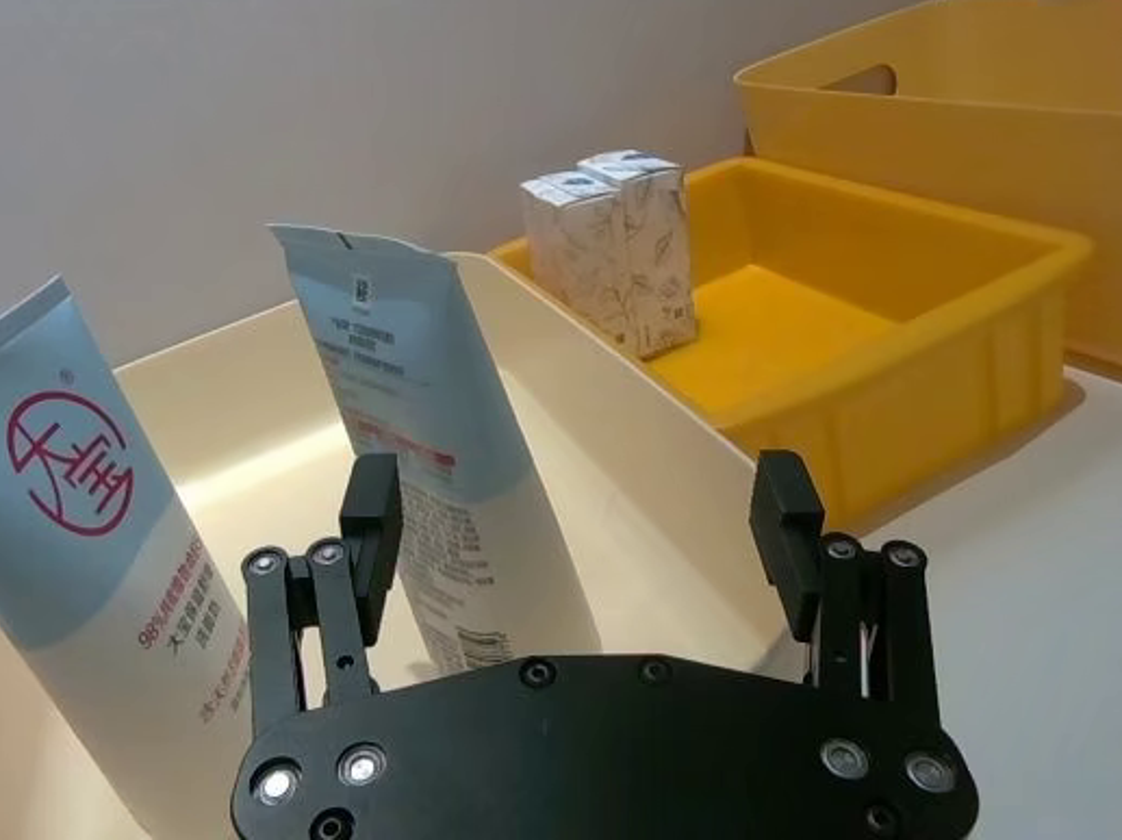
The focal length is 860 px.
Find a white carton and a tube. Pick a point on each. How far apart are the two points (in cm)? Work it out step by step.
White carton: pixel (645, 179), depth: about 42.6 cm
Tube: pixel (14, 443), depth: about 19.5 cm
Difference across the image: about 19.8 cm
Depth difference = 42.6 - 19.5 = 23.1 cm
Straight-line distance = sqrt(difference across the image^2 + depth difference^2) = sqrt(19.8^2 + 23.1^2) = 30.4 cm
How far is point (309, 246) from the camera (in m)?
0.208
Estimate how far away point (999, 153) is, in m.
0.350
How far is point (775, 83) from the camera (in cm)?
53.6
